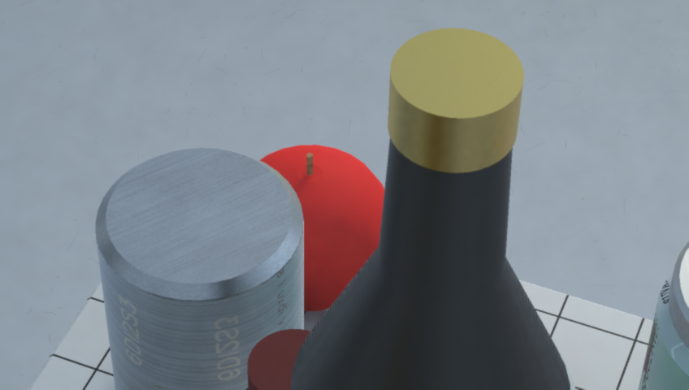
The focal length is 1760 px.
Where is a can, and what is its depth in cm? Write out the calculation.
Pixel: (197, 268)
Edges: (100, 268), (303, 268)
Size in pixels = 303 - 100 = 203 px
Physical size: about 7.2 cm
Distance = focal length * physical size / size in pixels = 1760 * 7.2 / 203 = 62.4 cm
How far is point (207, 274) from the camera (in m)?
0.605
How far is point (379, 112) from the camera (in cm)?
191.0
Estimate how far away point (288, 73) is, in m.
1.951
